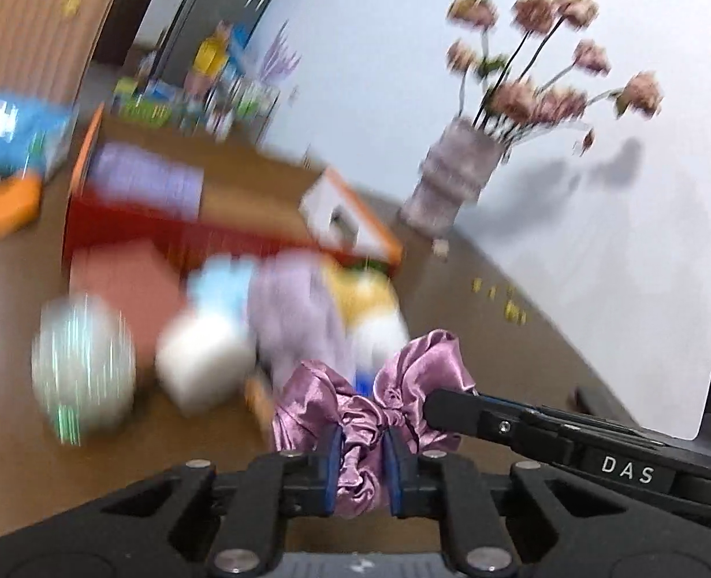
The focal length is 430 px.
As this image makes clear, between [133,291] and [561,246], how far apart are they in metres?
0.82

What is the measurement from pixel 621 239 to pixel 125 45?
4.63 metres

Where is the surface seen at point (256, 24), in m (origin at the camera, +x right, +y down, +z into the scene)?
(-0.693, -1.874, 2.578)

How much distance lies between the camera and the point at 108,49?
337.2cm

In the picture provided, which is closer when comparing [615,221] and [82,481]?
[82,481]

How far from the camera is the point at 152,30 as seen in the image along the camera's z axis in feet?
11.54

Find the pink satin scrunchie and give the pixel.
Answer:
[367,406]

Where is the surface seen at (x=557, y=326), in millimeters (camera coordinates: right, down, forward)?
(420, 72, 827)

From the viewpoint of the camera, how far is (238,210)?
513mm

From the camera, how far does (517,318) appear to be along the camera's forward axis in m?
0.73

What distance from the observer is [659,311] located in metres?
0.66

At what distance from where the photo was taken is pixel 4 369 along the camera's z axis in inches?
7.66

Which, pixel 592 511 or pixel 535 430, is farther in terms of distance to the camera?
pixel 535 430

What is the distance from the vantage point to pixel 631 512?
2.37 inches

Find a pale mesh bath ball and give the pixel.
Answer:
(81, 368)

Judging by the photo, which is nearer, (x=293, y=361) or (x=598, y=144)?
(x=293, y=361)

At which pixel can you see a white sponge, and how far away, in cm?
(202, 356), 23.1 cm

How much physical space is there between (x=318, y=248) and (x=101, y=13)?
16.15 inches

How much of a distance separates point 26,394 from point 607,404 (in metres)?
0.73

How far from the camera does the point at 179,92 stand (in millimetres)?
2568
